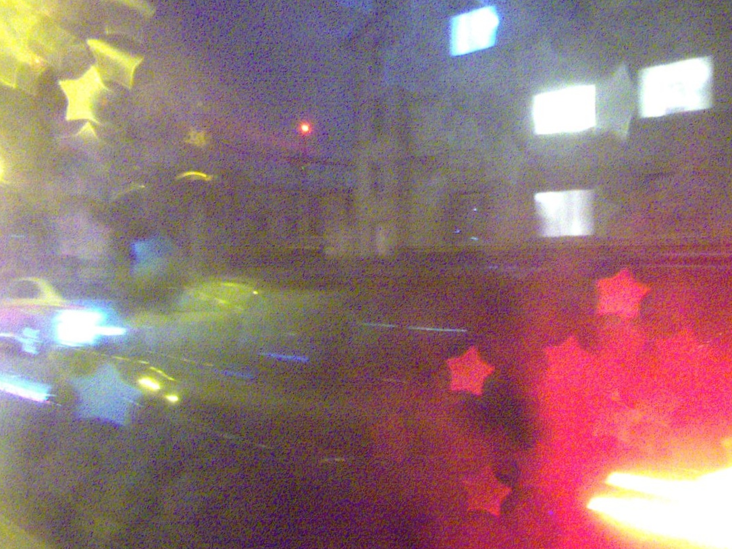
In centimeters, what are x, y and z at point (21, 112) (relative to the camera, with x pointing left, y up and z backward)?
(1308, 598, -2596)

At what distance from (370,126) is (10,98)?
15762mm

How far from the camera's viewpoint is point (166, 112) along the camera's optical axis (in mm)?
17840

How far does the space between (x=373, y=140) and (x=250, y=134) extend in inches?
643

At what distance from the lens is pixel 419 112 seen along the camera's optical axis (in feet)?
74.4

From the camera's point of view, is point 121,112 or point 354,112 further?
point 354,112

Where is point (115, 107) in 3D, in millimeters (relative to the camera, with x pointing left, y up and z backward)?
(9734, 6309, -26484)

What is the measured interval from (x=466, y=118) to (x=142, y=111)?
1290 cm

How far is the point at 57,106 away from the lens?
24010mm

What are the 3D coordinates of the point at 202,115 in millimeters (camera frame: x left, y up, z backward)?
(3924, 3718, -16318)

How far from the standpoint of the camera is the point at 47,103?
24.0 metres

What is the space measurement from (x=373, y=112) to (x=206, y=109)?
17336 mm

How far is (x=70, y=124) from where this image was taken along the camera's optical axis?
26.7 m

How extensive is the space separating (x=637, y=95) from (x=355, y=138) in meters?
19.6

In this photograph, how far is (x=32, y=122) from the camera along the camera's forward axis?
26375 millimetres

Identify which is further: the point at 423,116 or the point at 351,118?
the point at 351,118

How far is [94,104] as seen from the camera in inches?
1095

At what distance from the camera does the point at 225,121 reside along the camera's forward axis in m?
16.9

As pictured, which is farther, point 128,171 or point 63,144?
point 128,171

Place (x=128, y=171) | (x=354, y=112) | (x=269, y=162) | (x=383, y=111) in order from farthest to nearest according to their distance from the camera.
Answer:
(x=128, y=171)
(x=354, y=112)
(x=383, y=111)
(x=269, y=162)

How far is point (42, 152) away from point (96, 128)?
304 cm

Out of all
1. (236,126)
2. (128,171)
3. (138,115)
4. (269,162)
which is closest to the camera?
(269,162)

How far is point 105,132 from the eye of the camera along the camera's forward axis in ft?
79.6
